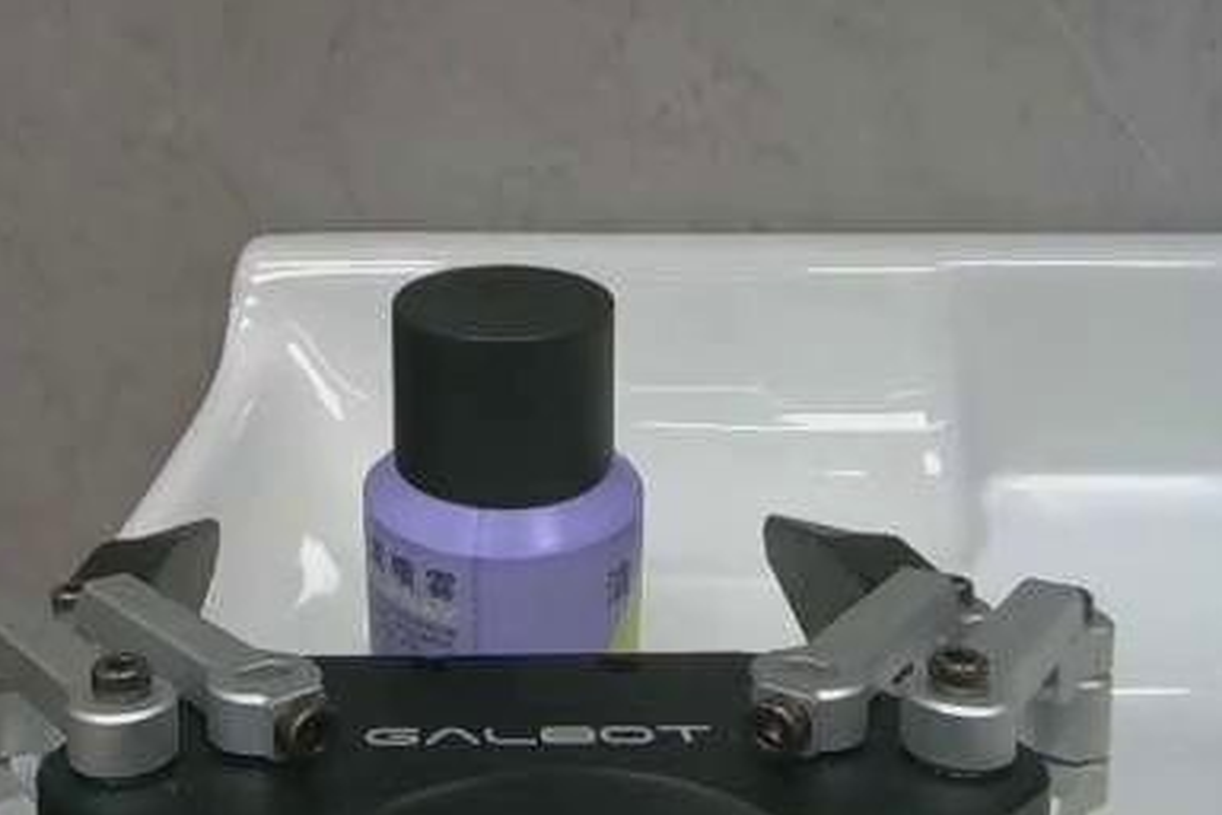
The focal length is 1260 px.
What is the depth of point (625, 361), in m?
0.363
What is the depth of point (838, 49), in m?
0.366
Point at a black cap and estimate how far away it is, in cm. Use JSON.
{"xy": [501, 351], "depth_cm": 17.4}
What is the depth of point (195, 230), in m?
0.408
